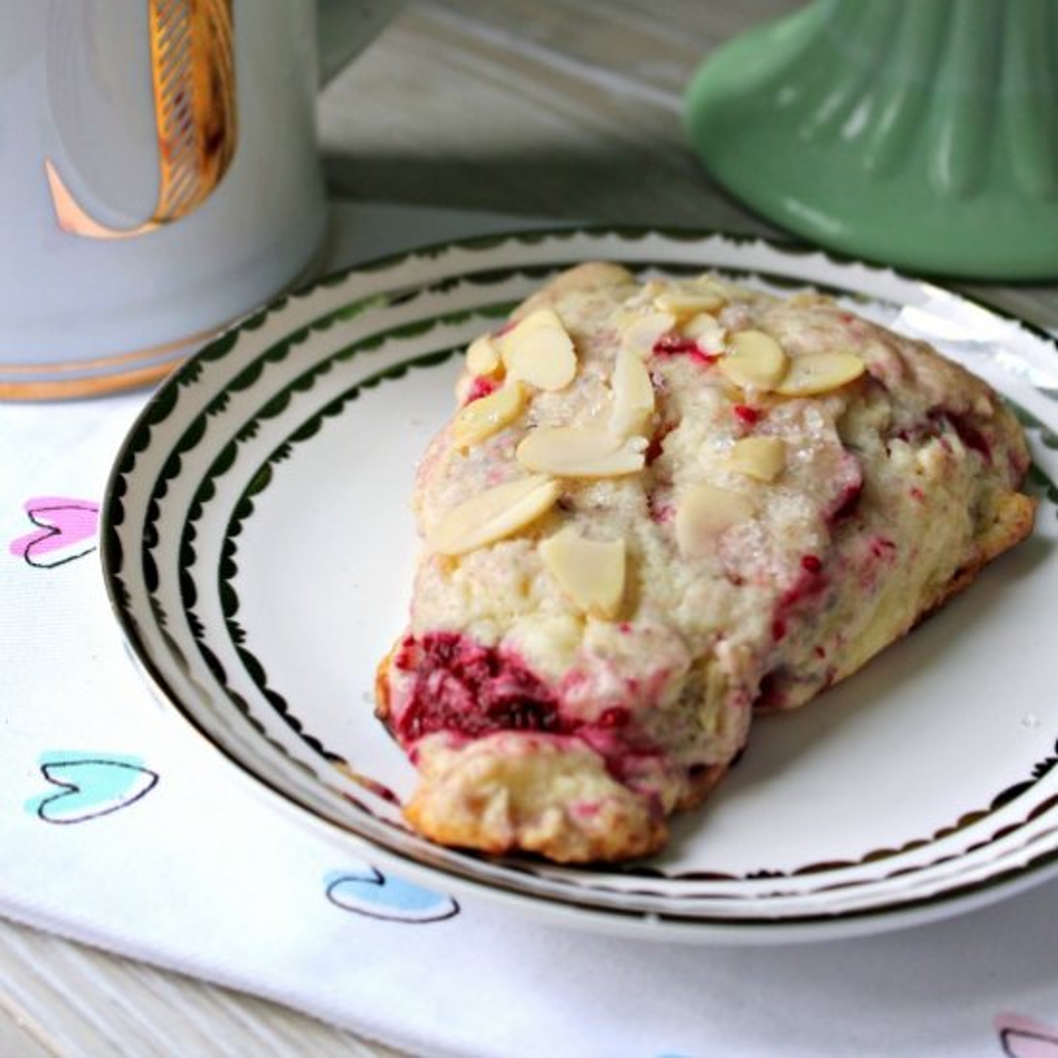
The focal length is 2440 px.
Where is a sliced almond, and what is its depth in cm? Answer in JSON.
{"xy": [493, 514], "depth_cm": 33.8}
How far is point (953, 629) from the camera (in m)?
0.354
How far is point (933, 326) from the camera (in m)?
0.415
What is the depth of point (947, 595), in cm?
35.7
